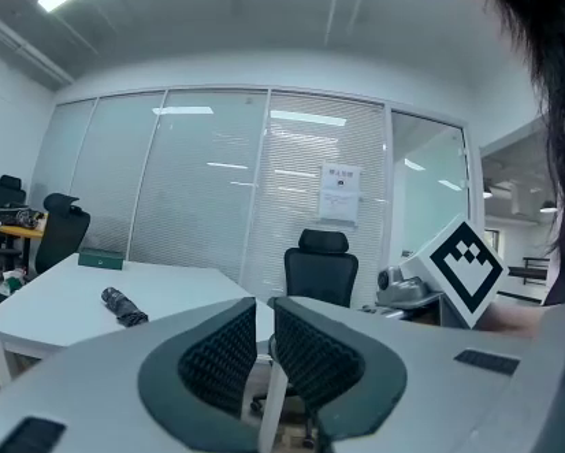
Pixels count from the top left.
Q1. Give me the depth of the spot at pixel (77, 118).
a. 0.7 m
b. 7.4 m
c. 1.6 m
d. 3.4 m
A1. c

Q2. Please estimate how far the spot at pixel (77, 118) lies from the spot at pixel (211, 110).
a. 3.8 m
b. 7.6 m
c. 1.9 m
A2. c

Q3. Is the spot at pixel (394, 259) nearer than 0.68 m to the camera or not?
a. No
b. Yes
A3. a

Q4. Let me know the depth of the spot at pixel (126, 48).
a. 1.6 m
b. 1.0 m
c. 2.6 m
A4. a

Q5. Tell me the distance from the camera to the spot at pixel (211, 110).
a. 6.3 m
b. 3.2 m
c. 0.8 m
d. 1.6 m
A5. d

Q6. The spot at pixel (364, 222) is how far from the camera?
a. 0.8 m
b. 1.6 m
c. 0.4 m
A6. b

Q7. please estimate depth for the spot at pixel (179, 101)
a. 3.1 m
b. 1.6 m
c. 0.9 m
d. 5.8 m
A7. b

Q8. Looking at this photo, what's the depth of the spot at pixel (270, 268)?
a. 1.6 m
b. 2.8 m
A8. a

